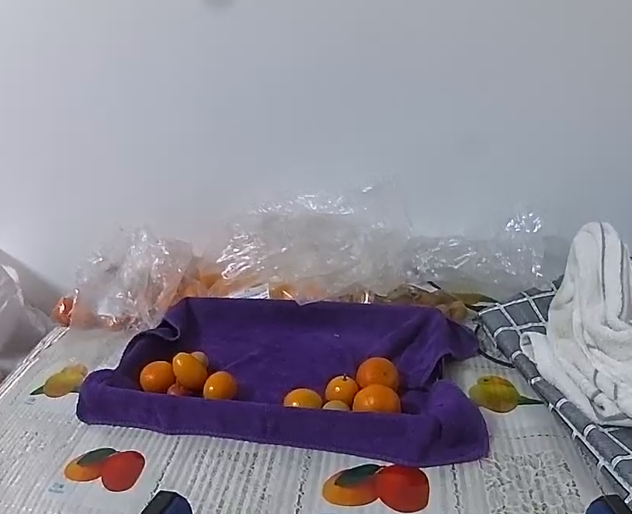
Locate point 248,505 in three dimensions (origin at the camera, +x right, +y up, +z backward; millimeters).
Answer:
(-57, -186, -330)

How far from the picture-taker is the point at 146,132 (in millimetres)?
670

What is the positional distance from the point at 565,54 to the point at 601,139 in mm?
128

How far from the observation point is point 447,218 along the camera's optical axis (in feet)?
2.107

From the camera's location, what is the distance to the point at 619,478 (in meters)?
0.289

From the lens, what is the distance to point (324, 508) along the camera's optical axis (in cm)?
32.2

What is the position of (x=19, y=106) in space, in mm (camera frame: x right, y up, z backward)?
(-511, 283, -682)

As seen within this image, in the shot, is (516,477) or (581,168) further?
(581,168)

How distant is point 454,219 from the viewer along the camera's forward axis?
2.106ft

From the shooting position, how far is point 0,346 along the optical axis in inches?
26.01

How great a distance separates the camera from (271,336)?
56.9 centimetres

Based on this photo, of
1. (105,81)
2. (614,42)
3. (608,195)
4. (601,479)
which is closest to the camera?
(601,479)

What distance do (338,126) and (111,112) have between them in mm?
346

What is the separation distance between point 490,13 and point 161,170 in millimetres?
499

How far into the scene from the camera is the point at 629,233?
1.964 feet

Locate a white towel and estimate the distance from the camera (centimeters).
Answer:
(628, 339), 35.8 centimeters

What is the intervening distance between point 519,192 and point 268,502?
50.7cm

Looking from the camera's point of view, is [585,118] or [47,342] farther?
[47,342]
